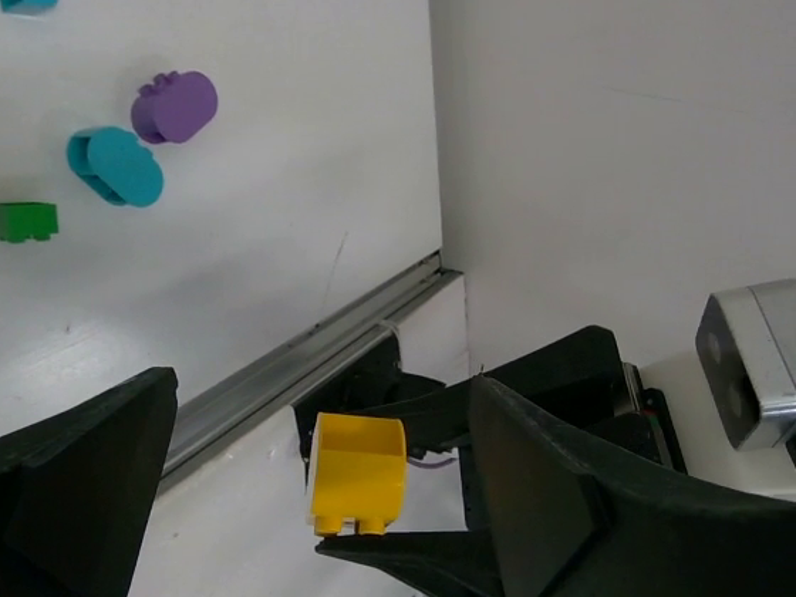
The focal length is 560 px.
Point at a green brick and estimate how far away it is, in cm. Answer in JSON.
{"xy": [17, 222], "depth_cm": 34.1}
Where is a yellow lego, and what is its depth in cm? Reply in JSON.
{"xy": [358, 465], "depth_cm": 20.1}
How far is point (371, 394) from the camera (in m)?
0.66
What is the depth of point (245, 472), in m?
0.57
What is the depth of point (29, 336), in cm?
38.8
